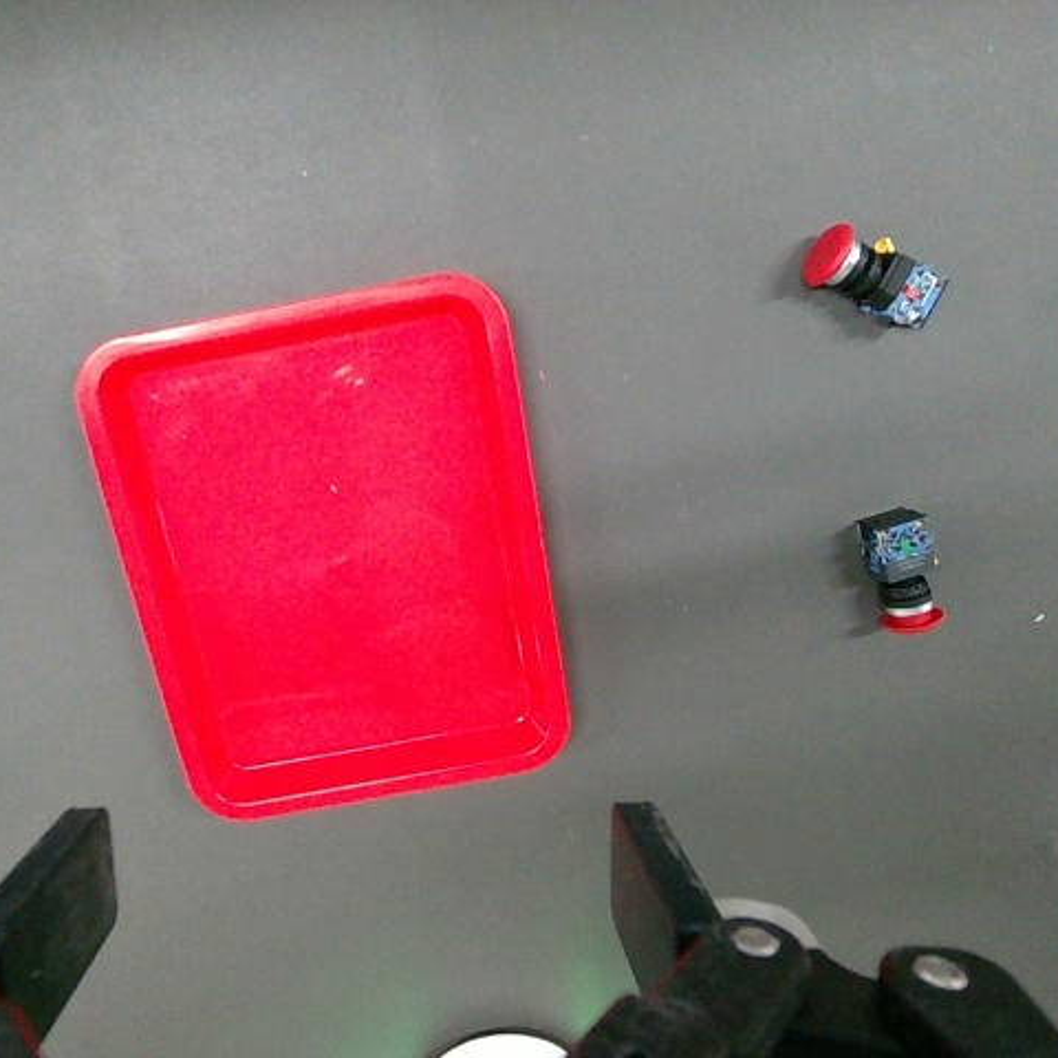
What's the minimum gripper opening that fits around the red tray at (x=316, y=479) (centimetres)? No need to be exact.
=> The width across the red tray at (x=316, y=479) works out to 26 centimetres.
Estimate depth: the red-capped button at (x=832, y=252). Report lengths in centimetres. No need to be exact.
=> The red-capped button at (x=832, y=252) is at a depth of 51 centimetres.
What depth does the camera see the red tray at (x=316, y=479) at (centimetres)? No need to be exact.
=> The distance from the camera to the red tray at (x=316, y=479) is 56 centimetres.
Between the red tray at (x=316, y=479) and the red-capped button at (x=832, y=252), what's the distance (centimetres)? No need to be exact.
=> Taking depth into account, the red tray at (x=316, y=479) and the red-capped button at (x=832, y=252) are 34 centimetres apart.
